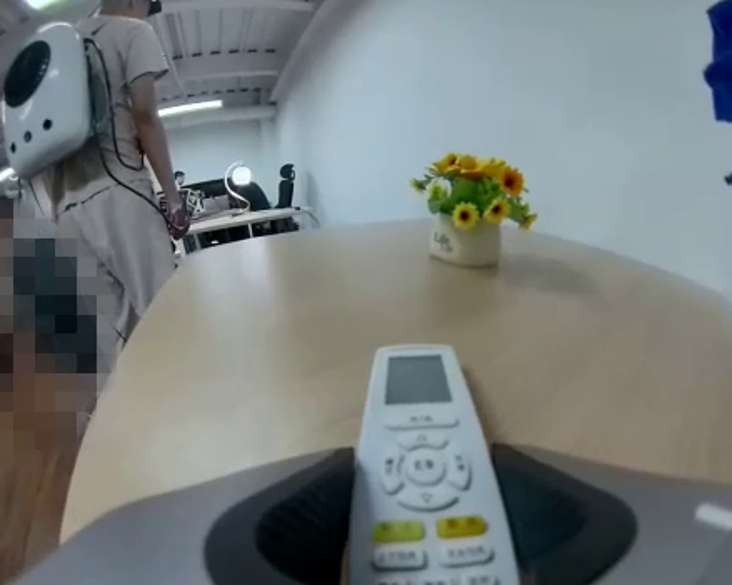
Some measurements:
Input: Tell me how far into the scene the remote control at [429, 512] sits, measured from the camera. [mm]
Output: 58 millimetres
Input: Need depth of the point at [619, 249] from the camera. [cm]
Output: 49.3 centimetres
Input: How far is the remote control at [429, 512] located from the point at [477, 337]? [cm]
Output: 15.8 centimetres
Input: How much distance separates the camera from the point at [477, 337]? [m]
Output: 0.193 metres
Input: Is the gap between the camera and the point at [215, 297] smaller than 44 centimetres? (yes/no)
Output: yes
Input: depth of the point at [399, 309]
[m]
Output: 0.252 metres
